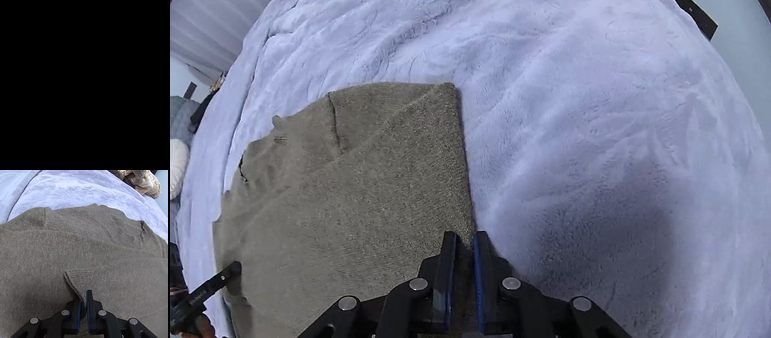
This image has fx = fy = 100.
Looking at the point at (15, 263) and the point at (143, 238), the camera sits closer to the point at (15, 263).
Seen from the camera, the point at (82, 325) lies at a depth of 0.100 m.
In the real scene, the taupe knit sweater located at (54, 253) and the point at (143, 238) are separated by 0.198 m, point to point.
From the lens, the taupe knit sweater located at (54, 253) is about 0.118 m away.
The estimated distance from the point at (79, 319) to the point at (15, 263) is 0.095 m.
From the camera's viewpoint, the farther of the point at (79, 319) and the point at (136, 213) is the point at (136, 213).
